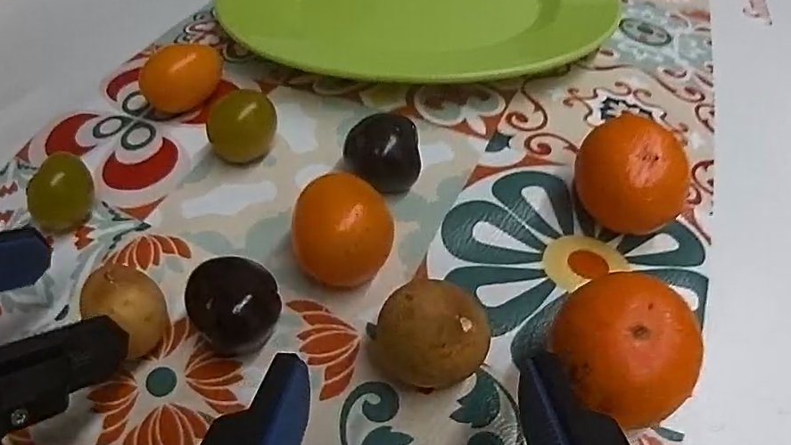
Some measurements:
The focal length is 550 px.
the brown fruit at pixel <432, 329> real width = 2.8 centimetres
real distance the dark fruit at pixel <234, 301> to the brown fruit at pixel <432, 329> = 5.2 centimetres
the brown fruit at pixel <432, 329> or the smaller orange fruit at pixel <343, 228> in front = the brown fruit
